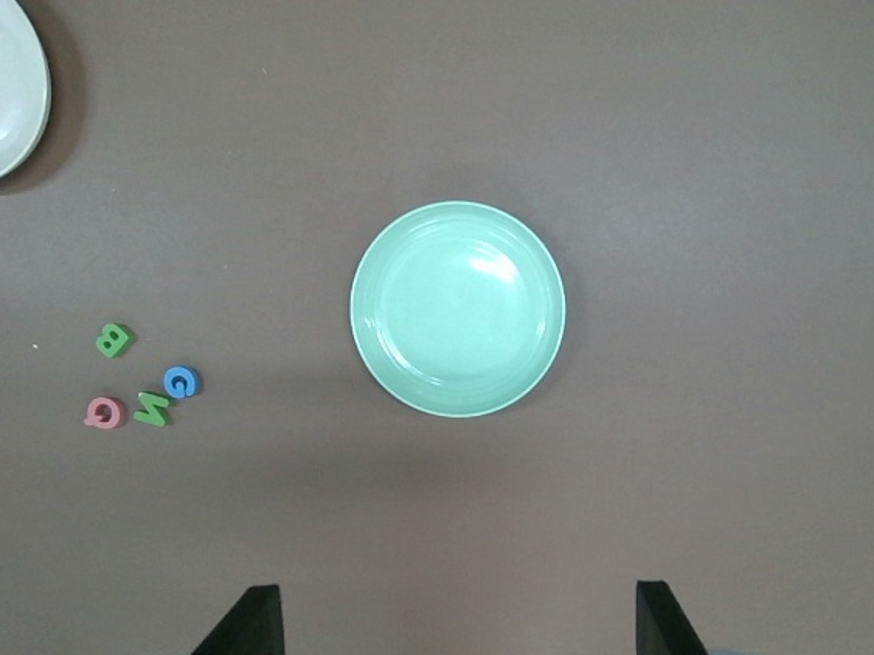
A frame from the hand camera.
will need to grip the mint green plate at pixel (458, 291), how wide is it 19.6 centimetres
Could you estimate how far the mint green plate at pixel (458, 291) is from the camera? 57.1 centimetres
